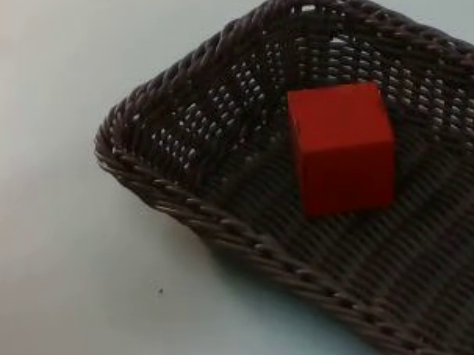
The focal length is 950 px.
Do you know how wide the red cube is? Roughly is fine.
That'd be about 5 cm.

I want to know how far the red cube is from the camera. Roughly is fine.
It's 49 cm away.

